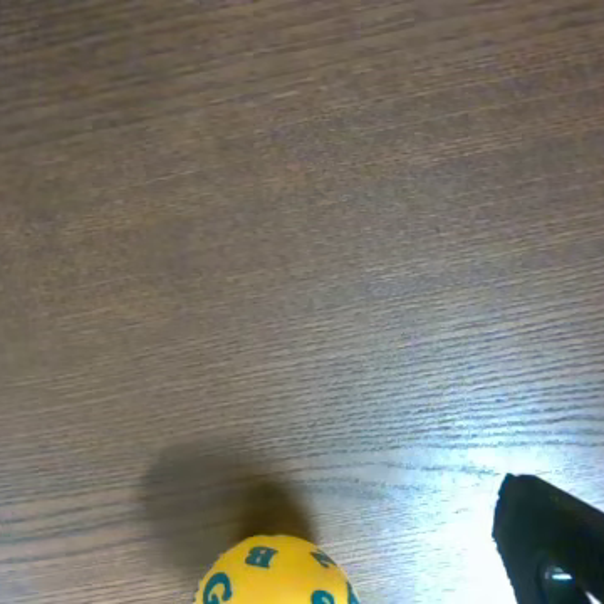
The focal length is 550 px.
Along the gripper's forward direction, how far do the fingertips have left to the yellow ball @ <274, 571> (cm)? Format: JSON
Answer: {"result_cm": 6}
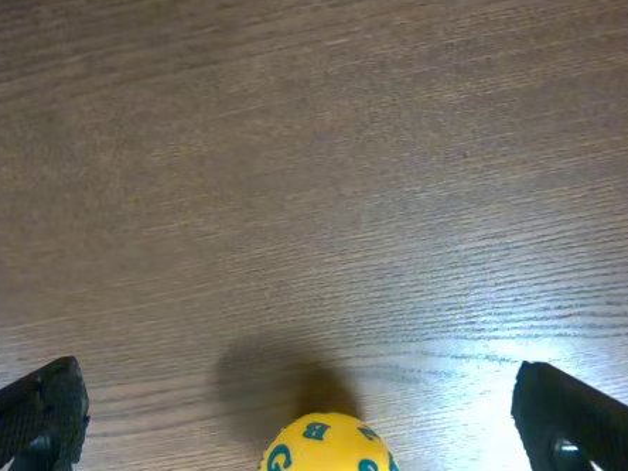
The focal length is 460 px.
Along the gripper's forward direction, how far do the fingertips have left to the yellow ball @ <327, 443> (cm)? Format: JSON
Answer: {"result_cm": 6}
